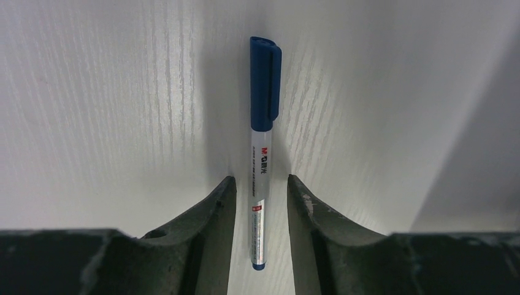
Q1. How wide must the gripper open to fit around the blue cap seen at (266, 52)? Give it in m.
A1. about 0.013 m

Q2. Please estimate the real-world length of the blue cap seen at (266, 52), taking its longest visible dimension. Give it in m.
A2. about 0.042 m

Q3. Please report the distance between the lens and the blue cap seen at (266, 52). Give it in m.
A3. about 0.113 m

